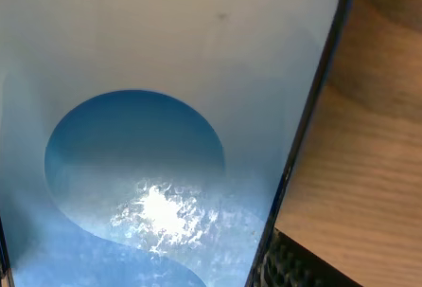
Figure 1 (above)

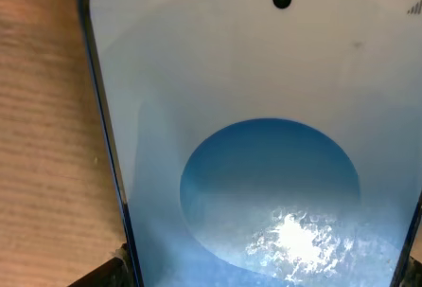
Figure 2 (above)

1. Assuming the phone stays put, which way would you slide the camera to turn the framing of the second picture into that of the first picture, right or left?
right
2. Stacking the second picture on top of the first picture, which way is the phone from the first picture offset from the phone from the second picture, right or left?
left
